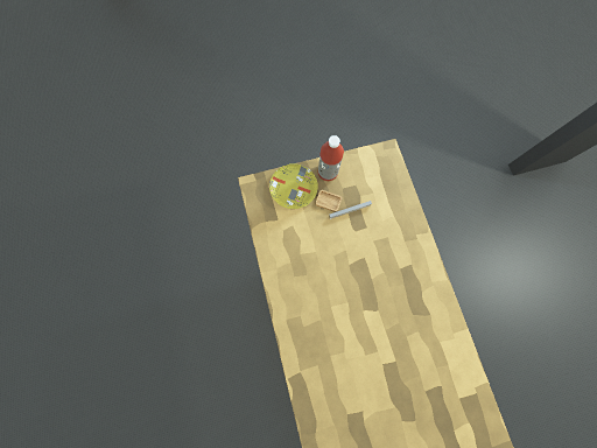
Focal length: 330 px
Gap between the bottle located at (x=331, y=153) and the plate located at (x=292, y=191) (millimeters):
16
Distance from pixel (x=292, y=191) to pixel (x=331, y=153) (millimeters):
211
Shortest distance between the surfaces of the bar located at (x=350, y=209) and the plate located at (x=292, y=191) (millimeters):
71
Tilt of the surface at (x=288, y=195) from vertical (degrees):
90
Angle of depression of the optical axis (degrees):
75
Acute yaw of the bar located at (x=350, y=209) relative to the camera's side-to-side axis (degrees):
19
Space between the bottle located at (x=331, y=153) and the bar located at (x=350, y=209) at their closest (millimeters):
113
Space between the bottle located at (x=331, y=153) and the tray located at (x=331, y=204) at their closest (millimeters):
39
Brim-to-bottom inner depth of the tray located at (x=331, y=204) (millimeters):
8
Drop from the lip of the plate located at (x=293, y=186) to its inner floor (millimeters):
13
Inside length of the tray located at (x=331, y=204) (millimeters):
66
